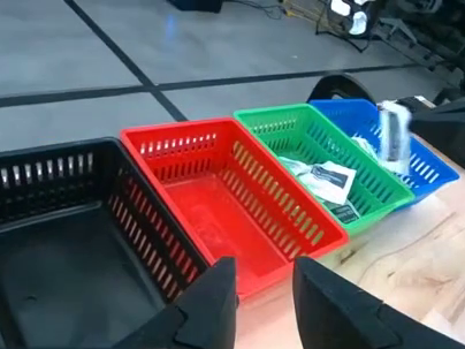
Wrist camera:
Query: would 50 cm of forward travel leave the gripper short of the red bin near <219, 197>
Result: no
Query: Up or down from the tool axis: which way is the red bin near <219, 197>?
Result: down
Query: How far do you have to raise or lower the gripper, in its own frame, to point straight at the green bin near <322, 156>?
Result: 2.7 cm down
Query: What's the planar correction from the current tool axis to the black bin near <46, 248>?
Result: 13.4 cm left, 5.2 cm down
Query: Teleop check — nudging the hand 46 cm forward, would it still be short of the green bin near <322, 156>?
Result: no
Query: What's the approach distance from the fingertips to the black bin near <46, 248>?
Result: 12.7 cm
